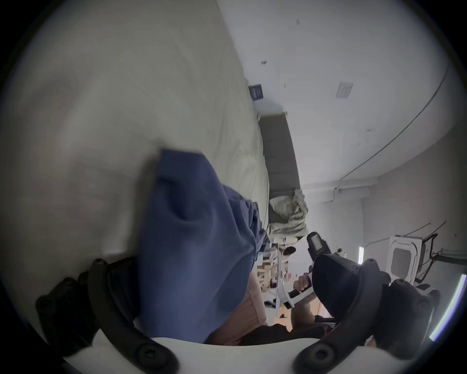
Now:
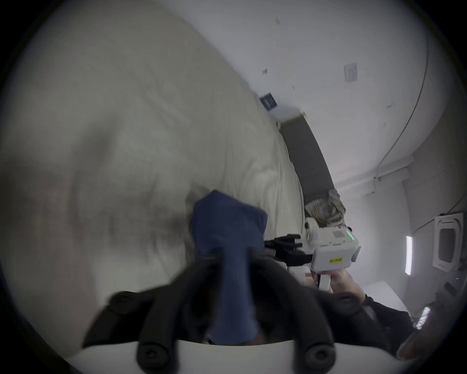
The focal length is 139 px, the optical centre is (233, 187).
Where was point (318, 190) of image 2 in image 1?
[284, 187]
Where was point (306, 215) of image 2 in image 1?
[270, 209]
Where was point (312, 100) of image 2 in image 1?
[298, 102]
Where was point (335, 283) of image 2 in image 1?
[305, 277]
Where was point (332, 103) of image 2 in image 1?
[316, 111]
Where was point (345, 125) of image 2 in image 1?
[321, 134]
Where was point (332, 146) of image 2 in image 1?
[304, 150]
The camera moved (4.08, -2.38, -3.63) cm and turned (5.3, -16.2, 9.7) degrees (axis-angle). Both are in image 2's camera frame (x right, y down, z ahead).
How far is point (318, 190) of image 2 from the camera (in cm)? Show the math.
In image 1: (284, 187)
Lens distortion: too large to triangulate
Depth ~ 94.6 cm
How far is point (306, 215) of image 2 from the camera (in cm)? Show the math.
In image 1: (270, 209)
Lens distortion: too large to triangulate
Depth ~ 93.0 cm
